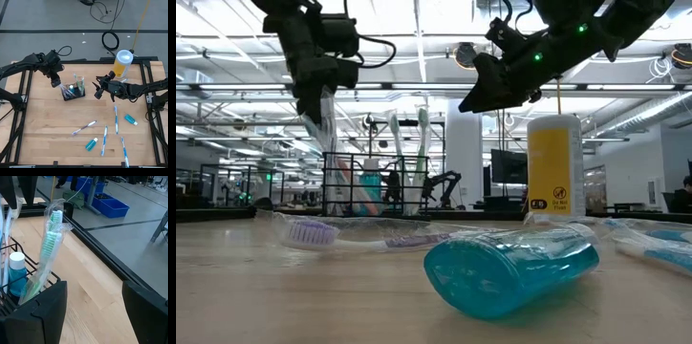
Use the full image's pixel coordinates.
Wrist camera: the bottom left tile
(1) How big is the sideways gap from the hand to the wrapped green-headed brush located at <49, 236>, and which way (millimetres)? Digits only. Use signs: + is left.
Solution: +40
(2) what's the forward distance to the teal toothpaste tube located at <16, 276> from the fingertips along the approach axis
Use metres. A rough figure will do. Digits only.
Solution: 0.13
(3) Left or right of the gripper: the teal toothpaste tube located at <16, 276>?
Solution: left
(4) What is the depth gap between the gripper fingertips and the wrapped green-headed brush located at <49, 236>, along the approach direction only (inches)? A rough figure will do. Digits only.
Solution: 2
